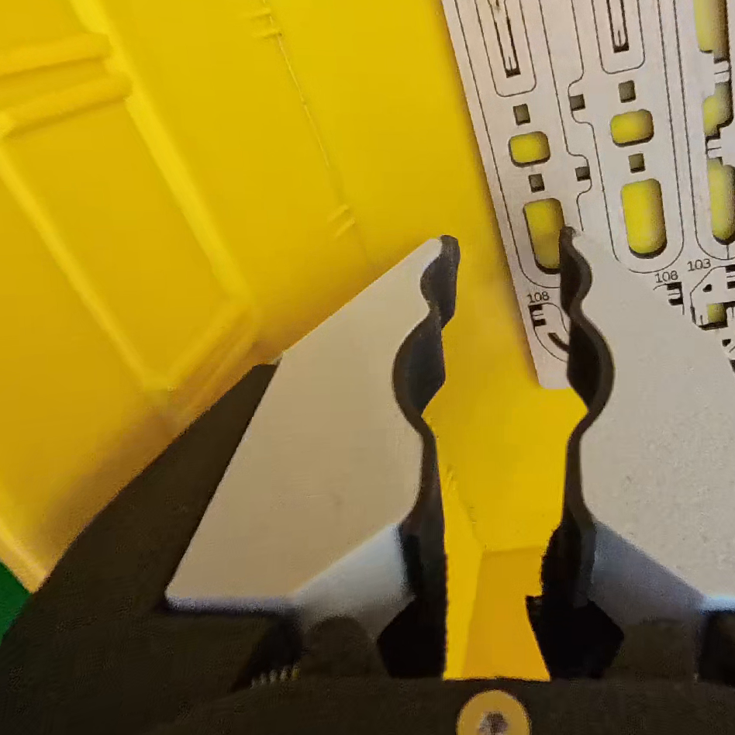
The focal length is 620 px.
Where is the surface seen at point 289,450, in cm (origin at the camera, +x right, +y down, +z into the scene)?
(-0.9, 1.0, 8.7)

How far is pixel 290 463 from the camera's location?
8.5 cm

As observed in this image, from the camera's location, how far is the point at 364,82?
0.462ft

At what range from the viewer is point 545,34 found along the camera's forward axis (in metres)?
0.12

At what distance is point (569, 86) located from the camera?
0.407 feet

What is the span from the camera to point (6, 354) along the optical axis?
3.45 inches

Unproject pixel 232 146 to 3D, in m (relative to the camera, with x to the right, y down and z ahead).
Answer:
(-0.024, -0.043, 0.125)

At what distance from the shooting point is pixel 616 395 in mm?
83

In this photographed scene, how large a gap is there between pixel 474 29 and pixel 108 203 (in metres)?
0.08

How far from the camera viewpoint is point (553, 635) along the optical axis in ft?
0.62

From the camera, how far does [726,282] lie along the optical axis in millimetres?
137

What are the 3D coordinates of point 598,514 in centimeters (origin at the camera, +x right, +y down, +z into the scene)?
(2.7, 1.7, 7.0)

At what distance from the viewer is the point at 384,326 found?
4.13 inches
